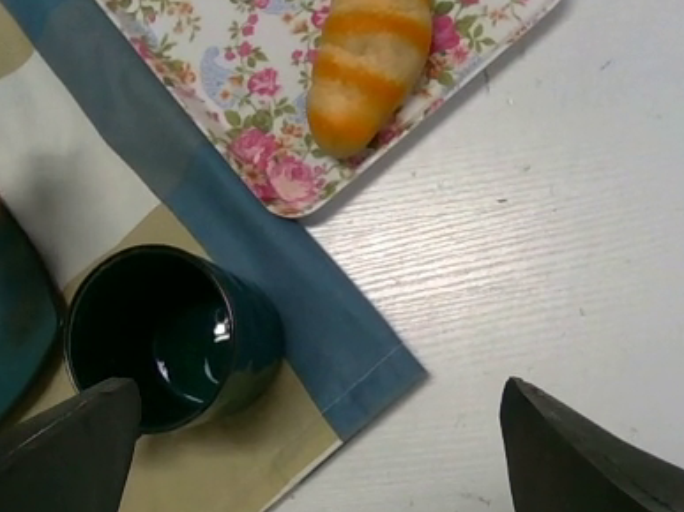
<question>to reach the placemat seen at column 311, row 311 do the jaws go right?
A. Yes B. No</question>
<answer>B</answer>
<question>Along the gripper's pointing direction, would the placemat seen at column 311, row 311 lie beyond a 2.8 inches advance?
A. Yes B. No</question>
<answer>A</answer>
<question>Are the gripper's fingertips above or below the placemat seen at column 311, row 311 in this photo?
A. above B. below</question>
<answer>B</answer>
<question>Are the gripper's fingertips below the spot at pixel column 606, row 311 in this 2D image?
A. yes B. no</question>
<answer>A</answer>
